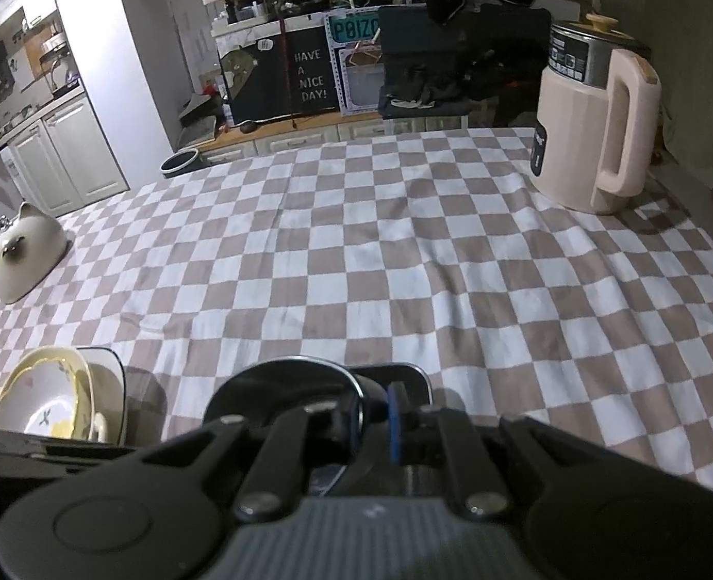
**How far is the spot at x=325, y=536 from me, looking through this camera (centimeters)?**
~4.8 cm.

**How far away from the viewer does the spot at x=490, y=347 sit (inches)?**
~12.2 in.

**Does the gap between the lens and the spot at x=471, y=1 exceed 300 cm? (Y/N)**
N.

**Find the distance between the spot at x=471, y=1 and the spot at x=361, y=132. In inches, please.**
~37.4 in.

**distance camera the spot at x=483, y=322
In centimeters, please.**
~32.7 cm.

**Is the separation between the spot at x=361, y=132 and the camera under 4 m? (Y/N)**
Y.

